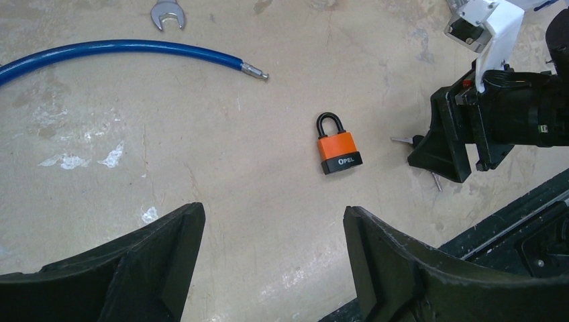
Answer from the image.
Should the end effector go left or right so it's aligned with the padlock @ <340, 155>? right
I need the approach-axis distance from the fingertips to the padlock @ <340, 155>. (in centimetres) 14.6 centimetres
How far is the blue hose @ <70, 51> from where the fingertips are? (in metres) 0.282 metres
